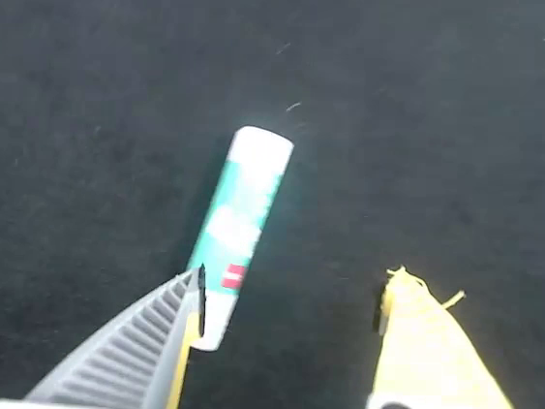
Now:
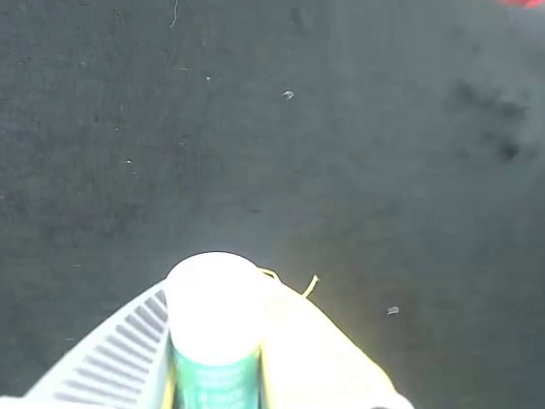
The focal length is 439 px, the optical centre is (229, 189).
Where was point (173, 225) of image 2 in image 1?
[345, 208]
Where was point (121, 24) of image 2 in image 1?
out of view
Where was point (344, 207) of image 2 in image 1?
out of view
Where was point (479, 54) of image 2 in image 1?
out of view
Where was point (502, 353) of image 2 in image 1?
out of view
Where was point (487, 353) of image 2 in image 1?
out of view
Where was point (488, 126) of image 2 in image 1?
out of view
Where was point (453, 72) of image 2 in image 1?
out of view
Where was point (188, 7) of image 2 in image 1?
out of view
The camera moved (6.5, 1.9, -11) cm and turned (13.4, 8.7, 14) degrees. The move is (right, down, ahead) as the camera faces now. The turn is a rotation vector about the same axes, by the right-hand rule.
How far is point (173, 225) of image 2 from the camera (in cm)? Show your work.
In image 1: (345, 208)
Lens distortion: small
With the camera's turn undone = (345, 208) rotated by (-13.4, -8.7, -14) degrees = (292, 290)
Disparity in x = 292 − 173 = 119 px
Pixels from centre = 292 − 229 = 63 px
Depth = (focal length × move right − pixels from centre × move ahead) / disparity = (439 × 6.5 − 63 × (-11)) / 119 = (2853.5 − (-693)) / 119 = 3546.5 / 119 = 29.8 cm
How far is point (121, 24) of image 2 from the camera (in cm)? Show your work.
In image 1: out of view, so can't triangulate
Depth ≈ 31.2 cm
